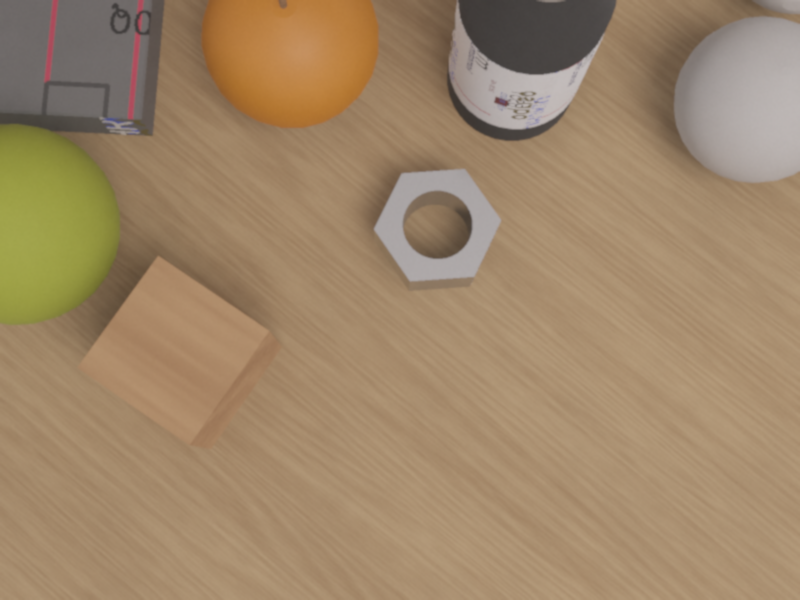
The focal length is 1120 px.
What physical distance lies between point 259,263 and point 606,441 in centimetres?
14.0

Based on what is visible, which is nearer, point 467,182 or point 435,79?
point 467,182

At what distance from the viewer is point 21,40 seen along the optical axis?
1.307 feet

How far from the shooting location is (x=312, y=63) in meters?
0.366

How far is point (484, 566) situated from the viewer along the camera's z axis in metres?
0.391

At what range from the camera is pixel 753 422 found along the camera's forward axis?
0.400 metres

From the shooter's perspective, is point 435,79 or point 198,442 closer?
point 198,442

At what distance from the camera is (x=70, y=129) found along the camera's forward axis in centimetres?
41.1

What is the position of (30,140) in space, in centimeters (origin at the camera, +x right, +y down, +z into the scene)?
(-11.7, -5.1, 35.6)

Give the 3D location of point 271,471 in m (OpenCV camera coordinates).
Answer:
(-0.045, 0.061, 0.396)

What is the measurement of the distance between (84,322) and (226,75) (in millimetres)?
104

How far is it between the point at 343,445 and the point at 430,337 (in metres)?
0.050

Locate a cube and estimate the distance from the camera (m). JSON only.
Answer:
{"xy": [181, 355], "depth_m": 0.358}

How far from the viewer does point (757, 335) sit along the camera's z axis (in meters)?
0.405

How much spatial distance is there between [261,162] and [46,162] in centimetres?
8.6

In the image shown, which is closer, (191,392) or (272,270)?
(191,392)

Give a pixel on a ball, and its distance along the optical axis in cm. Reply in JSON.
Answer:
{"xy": [743, 100], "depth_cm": 36.5}

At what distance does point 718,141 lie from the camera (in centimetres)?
37.5

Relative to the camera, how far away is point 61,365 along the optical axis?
401 mm
